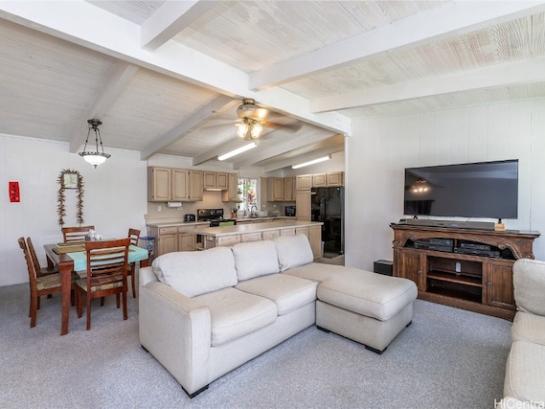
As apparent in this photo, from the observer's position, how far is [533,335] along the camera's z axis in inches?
72.7

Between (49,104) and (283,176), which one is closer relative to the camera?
(49,104)

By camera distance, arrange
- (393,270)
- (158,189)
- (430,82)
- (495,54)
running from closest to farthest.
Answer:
(495,54) < (430,82) < (393,270) < (158,189)

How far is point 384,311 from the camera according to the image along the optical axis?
2.36 meters

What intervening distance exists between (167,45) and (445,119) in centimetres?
382

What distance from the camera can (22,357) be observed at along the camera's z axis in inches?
92.2

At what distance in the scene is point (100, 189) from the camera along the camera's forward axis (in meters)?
5.35

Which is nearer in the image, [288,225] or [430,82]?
[430,82]

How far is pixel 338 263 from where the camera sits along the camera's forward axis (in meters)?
6.08

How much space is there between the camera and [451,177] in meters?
3.73

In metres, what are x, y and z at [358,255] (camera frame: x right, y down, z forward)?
(1.53, 0.90, 4.98)

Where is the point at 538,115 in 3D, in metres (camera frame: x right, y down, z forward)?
(3.27, -1.10, 3.49)

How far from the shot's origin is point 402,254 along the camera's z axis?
3.92 m

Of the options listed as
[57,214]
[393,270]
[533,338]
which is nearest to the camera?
[533,338]

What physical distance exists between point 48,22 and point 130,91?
1588 mm

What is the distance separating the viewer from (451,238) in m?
3.59

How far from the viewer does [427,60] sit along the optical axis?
287 cm

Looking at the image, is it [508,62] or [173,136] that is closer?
[508,62]

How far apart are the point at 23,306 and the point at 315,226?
199 inches

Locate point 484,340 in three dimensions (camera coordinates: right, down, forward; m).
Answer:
(2.02, 1.30, 2.70)

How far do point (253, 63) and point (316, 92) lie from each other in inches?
45.0

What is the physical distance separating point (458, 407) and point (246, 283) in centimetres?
191

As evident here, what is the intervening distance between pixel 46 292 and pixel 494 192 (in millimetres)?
5282
